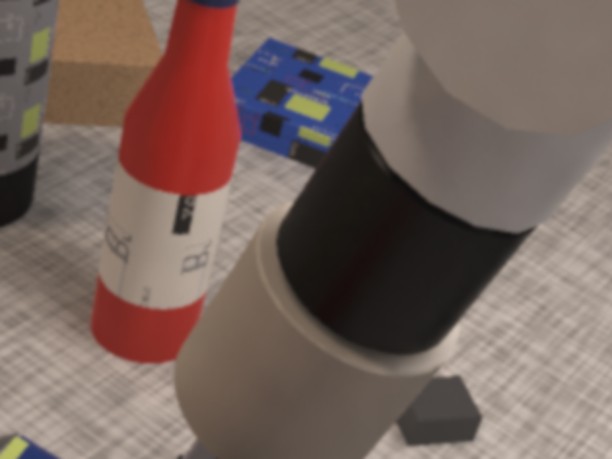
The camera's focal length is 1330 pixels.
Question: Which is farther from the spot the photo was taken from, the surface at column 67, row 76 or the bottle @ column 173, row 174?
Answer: the surface at column 67, row 76

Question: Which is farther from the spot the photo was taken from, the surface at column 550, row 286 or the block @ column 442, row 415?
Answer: the surface at column 550, row 286

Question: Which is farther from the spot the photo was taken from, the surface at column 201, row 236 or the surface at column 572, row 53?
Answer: the surface at column 201, row 236

